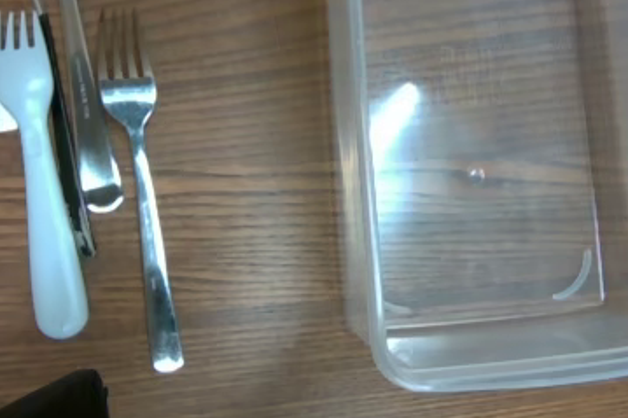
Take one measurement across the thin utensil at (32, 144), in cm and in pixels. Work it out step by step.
True span ≈ 15.8 cm
Endpoints: (11, 14), (65, 338)
Span in pixels = √((65 - 11)² + (338 - 14)²) = 328 px
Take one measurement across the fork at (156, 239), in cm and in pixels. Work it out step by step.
True span ≈ 18.0 cm
Endpoints: (114, 14), (181, 366)
Span in pixels = √((181 - 114)² + (366 - 14)²) = 358 px
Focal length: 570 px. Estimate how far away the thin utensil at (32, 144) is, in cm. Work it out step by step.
Depth = focal length × true span / span in pixels = 570 × 15.8 / 328 = 27.5 cm
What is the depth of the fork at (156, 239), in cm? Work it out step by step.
Depth = focal length × true span / span in pixels = 570 × 18.0 / 358 = 28.7 cm
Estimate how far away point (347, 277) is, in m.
0.305
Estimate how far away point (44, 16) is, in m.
0.277
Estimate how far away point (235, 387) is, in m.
0.281
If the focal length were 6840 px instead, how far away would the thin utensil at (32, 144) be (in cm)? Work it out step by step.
Depth = focal length × true span / span in pixels = 6840 × 15.8 / 328 = 329.5 cm
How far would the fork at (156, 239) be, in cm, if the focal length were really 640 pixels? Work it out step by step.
Depth = focal length × true span / span in pixels = 640 × 18.0 / 358 = 32.2 cm
